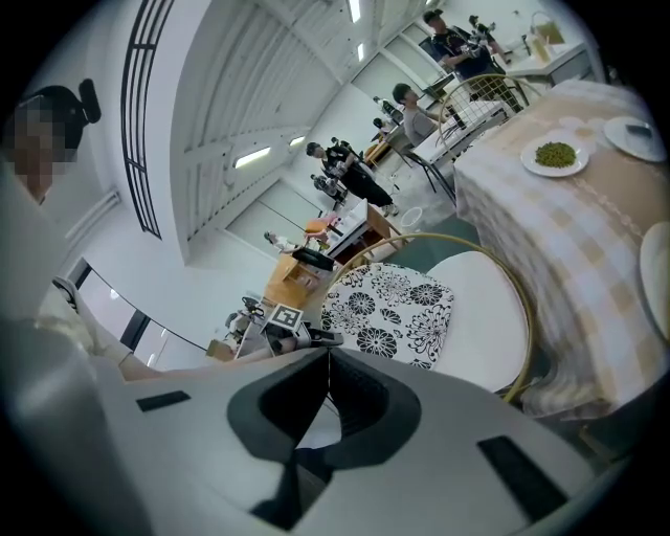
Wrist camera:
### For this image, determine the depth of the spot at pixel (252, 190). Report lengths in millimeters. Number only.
4054

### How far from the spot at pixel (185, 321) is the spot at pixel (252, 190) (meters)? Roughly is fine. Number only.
3.80

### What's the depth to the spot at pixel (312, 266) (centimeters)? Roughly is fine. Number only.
319

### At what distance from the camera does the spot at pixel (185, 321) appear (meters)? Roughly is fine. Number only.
2.20

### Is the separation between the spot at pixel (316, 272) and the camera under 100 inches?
No

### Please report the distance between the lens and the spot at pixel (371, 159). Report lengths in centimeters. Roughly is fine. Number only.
410

